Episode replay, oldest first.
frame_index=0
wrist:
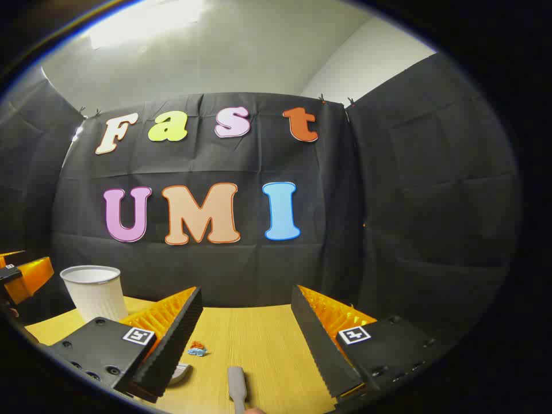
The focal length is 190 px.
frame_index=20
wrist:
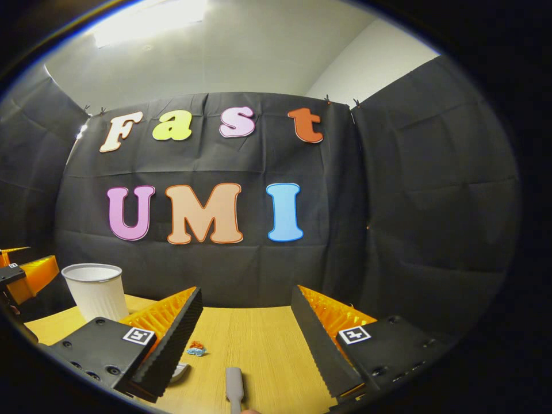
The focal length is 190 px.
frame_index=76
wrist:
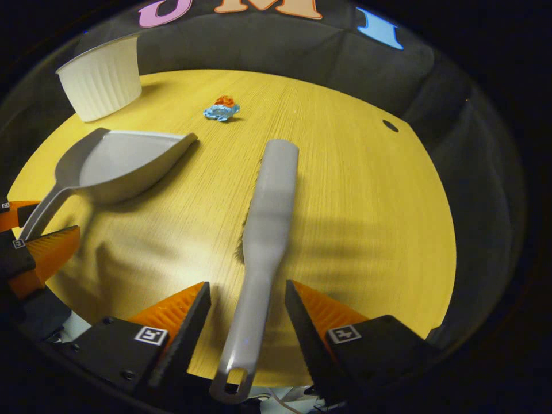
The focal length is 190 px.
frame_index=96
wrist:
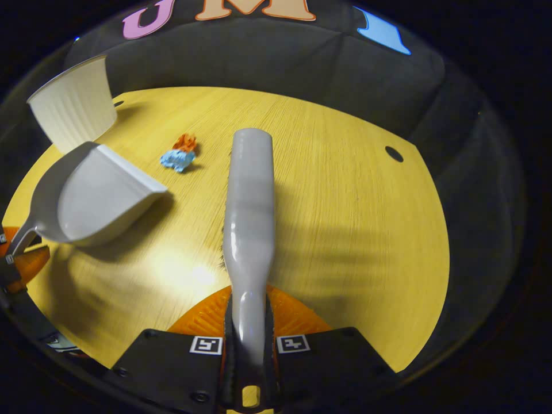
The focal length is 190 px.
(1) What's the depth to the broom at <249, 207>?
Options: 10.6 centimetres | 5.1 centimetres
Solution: 10.6 centimetres
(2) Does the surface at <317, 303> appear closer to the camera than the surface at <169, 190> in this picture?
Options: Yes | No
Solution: Yes
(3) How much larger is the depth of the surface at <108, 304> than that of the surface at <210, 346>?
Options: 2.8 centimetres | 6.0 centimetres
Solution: 6.0 centimetres
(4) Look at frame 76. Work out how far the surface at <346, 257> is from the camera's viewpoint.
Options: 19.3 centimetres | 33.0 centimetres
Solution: 19.3 centimetres
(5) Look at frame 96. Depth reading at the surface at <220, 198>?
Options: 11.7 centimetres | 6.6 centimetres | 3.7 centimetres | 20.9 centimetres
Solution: 20.9 centimetres
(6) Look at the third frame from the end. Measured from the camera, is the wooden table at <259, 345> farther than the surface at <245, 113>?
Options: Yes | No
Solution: No
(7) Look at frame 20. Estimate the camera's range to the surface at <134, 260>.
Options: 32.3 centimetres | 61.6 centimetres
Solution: 61.6 centimetres
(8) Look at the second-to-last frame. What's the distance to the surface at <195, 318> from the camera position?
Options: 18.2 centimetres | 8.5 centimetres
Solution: 8.5 centimetres
